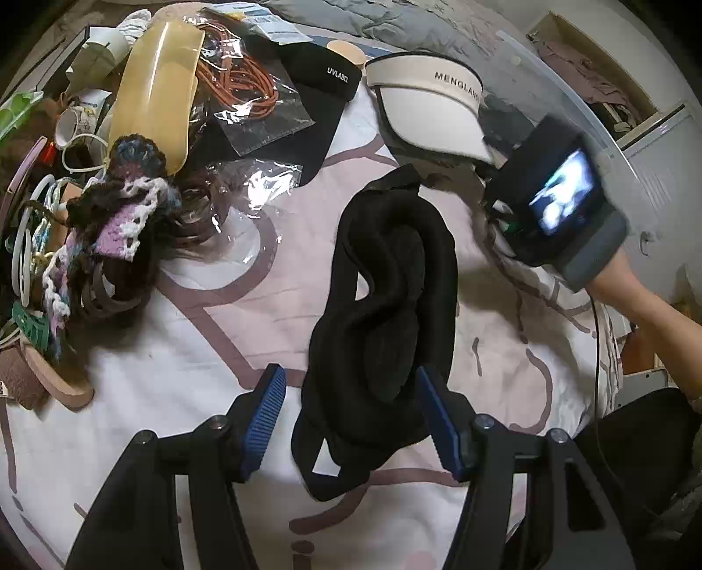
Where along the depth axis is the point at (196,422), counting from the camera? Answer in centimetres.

12.4 centimetres

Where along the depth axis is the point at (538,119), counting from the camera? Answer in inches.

27.4 inches

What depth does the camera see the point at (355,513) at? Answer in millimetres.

131 millimetres

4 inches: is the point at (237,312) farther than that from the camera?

yes

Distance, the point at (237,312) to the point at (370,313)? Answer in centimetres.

8.3 centimetres

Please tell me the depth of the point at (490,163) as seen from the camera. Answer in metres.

0.229 metres

